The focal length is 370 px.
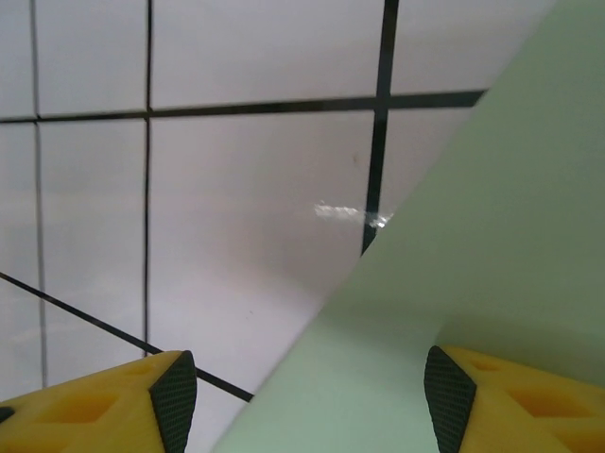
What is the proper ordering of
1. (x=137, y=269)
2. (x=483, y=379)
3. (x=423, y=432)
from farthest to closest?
(x=137, y=269) > (x=423, y=432) > (x=483, y=379)

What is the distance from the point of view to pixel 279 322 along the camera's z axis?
122 mm

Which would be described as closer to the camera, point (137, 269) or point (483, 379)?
point (483, 379)

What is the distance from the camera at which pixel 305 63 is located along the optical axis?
0.108 m

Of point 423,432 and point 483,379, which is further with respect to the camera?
point 423,432

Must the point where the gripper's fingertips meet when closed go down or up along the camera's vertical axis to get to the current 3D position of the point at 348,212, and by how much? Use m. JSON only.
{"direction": "up", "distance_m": 0.039}

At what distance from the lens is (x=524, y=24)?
7.9cm

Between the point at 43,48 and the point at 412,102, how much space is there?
201 millimetres

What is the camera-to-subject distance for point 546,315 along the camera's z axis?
81mm

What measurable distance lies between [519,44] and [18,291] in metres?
0.288

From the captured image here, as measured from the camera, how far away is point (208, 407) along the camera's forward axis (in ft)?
0.476

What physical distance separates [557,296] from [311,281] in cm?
6.2

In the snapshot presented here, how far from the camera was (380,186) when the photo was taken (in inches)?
3.91

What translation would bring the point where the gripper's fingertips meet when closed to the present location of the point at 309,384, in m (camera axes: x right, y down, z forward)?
(0.000, 0.014, 0.025)

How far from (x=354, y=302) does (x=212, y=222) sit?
0.060m

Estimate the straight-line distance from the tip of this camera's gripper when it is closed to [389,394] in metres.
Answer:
0.027

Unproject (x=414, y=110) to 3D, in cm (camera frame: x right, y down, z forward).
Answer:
(2.8, -3.0, 9.3)

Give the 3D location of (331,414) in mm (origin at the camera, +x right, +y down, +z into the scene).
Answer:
(9, 57, 114)

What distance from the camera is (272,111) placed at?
0.116 m

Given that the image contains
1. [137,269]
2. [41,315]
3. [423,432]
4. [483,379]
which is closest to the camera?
[483,379]

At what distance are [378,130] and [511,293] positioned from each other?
5.1 centimetres

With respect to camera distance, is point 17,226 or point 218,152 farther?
point 17,226

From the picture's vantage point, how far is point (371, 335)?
0.342 feet

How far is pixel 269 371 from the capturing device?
0.414 ft

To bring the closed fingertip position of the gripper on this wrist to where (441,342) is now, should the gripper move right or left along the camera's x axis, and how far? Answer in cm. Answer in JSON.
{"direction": "right", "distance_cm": 3.3}

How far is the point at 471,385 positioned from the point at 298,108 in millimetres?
84

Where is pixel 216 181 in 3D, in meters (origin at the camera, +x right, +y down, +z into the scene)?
(-0.030, -0.017, 0.132)
